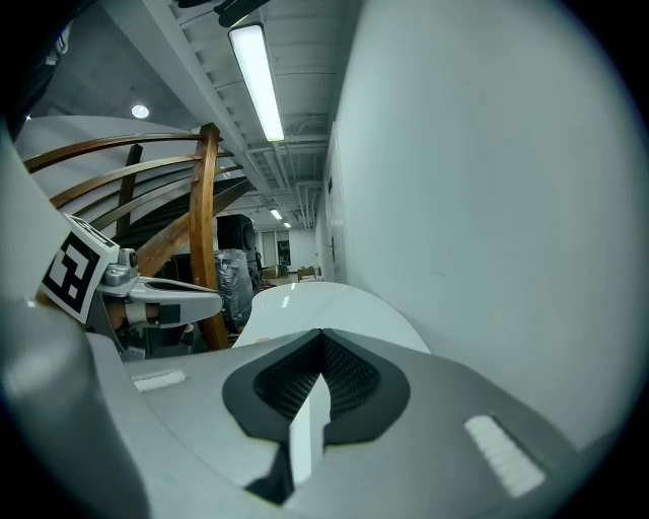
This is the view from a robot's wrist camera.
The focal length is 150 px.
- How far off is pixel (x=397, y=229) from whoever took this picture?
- 47.9 cm
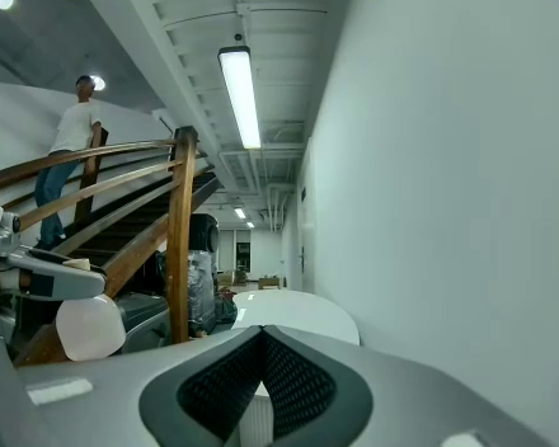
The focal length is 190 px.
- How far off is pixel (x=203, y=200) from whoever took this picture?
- 239.8 cm
